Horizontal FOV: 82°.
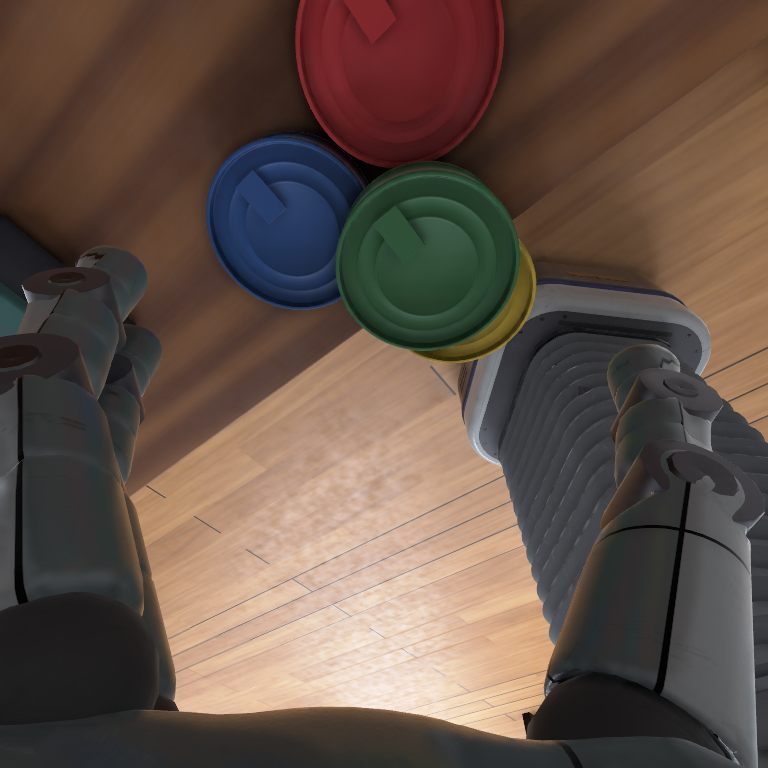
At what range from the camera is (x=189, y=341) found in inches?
12.33

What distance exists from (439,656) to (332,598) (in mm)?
746

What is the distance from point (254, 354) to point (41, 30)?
19.8 cm

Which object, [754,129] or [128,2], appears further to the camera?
[754,129]

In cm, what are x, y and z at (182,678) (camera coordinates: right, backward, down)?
(-114.6, -249.1, 167.5)

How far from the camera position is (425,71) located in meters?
0.20

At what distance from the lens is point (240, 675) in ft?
8.05

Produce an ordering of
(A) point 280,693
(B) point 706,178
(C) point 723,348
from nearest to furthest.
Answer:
(B) point 706,178 < (C) point 723,348 < (A) point 280,693

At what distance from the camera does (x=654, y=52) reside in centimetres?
21.5

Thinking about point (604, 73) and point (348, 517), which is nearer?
point (604, 73)

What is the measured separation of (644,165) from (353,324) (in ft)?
3.23

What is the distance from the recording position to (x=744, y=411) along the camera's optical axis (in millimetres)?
1333

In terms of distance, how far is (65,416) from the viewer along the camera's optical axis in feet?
0.20

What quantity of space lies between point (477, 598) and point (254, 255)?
2.05 m

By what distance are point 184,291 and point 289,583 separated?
6.225 feet

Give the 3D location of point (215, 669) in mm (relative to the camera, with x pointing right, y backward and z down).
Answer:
(-930, -2417, 1575)

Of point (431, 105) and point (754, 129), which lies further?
point (754, 129)

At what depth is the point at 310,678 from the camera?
8.058ft

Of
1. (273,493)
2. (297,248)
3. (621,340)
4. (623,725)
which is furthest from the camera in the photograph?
(273,493)

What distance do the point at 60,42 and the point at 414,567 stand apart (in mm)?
1887

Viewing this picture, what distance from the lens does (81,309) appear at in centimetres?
8.6

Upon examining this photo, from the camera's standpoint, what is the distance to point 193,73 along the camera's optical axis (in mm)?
224

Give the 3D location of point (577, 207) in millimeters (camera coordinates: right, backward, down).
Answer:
(446, -1011, -407)
